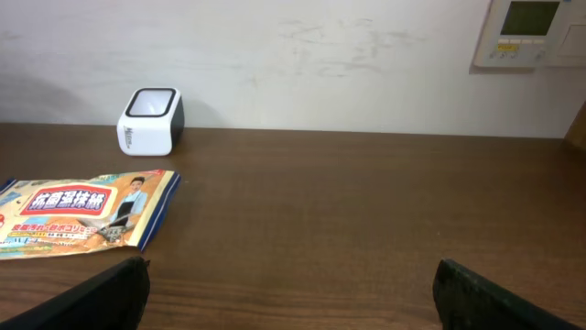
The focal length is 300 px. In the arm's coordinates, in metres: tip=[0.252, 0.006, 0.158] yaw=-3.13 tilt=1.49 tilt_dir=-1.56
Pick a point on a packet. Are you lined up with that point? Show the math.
Packet: at (66, 216)
Going straight down, the gripper lands: below the picture
Gap right in the picture ≈ -0.248 m
Gap up in the picture ≈ 0.189 m
Picture right, in the arm's axes = (cos(yaw), sin(yaw)) = (cos(-3.13), sin(-3.13)) = (-1.000, -0.012)
Picture up, in the arm's axes = (-sin(yaw), cos(yaw)) = (0.012, -1.000)
Move = gap right × picture right + gap up × picture up = -0.248 × (-1.000, -0.012) + 0.189 × (0.012, -1.000) = (0.250, -0.186) m
Target = tip + move = (0.252, 0.006) + (0.250, -0.186) = (0.502, -0.180) m
Distance to move = √(0.250² + (-0.186)²) = 0.312 m
Lined up (within 0.02 m)? 0.312 ≥ 0.02, so no
